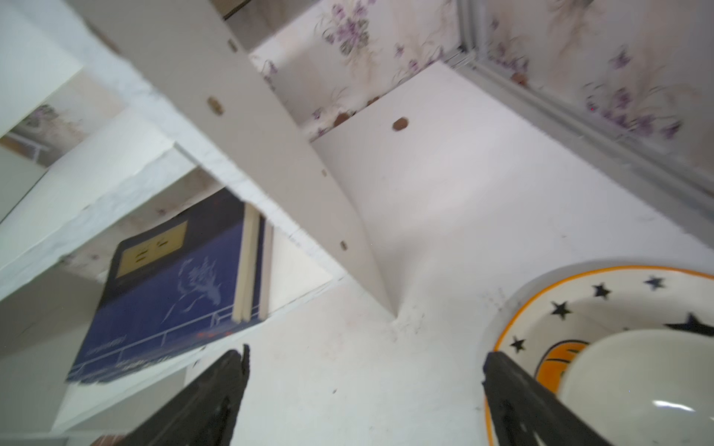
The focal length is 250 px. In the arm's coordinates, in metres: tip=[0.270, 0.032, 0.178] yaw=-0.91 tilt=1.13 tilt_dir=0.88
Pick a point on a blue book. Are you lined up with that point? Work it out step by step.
Blue book: at (165, 285)
Going straight down, the gripper lands at: (442, 394)
Error right in the picture: about -0.200 m
Error up in the picture: about 0.070 m
Picture right, in the arm's axes = (cos(yaw), sin(yaw)) = (cos(-0.91), sin(-0.91)) = (0.614, -0.790)
Picture up, in the arm's axes = (-sin(yaw), cos(yaw)) = (0.790, 0.614)
Move = error right * picture right + error up * picture up = -0.200 * (0.614, -0.790) + 0.070 * (0.790, 0.614) = (-0.068, 0.201) m
Target = tip + move = (0.270, 0.032) + (-0.068, 0.201) = (0.202, 0.233) m
Distance to move = sqrt((-0.068)^2 + 0.201^2) = 0.212 m
Lined up (within 0.02 m)? 0.212 >= 0.02, so no
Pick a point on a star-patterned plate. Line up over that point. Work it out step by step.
Star-patterned plate: at (579, 300)
Going straight down, the gripper lands at: (442, 394)
Error right in the picture: about 0.123 m
Error up in the picture: about 0.057 m
Picture right, in the arm's axes = (cos(yaw), sin(yaw)) = (cos(-0.91), sin(-0.91)) = (0.614, -0.790)
Picture up, in the arm's axes = (-sin(yaw), cos(yaw)) = (0.790, 0.614)
Move = error right * picture right + error up * picture up = 0.123 * (0.614, -0.790) + 0.057 * (0.790, 0.614) = (0.121, -0.062) m
Target = tip + move = (0.270, 0.032) + (0.121, -0.062) = (0.391, -0.030) m
Distance to move = sqrt(0.121^2 + (-0.062)^2) = 0.136 m
Lined up to begin with (within 0.02 m)? 0.136 >= 0.02, so no
